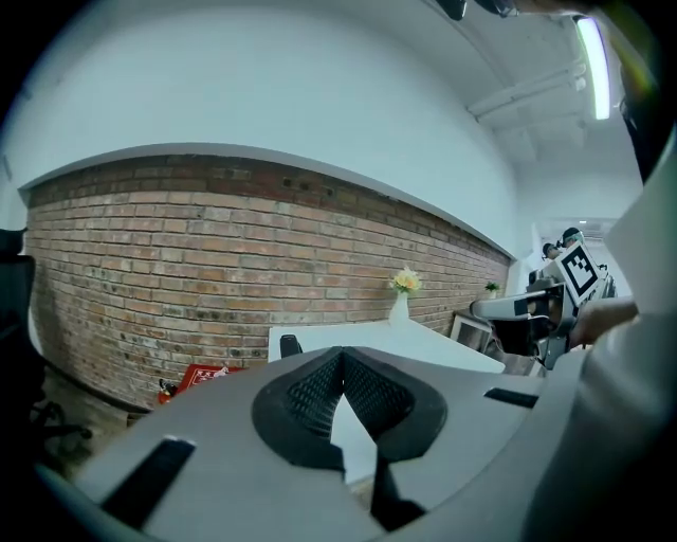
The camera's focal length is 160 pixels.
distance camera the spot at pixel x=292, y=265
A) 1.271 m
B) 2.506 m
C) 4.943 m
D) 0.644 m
D
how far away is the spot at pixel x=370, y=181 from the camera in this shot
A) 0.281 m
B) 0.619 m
B
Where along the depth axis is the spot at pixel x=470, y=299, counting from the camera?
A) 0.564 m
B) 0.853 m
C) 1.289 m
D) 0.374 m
C
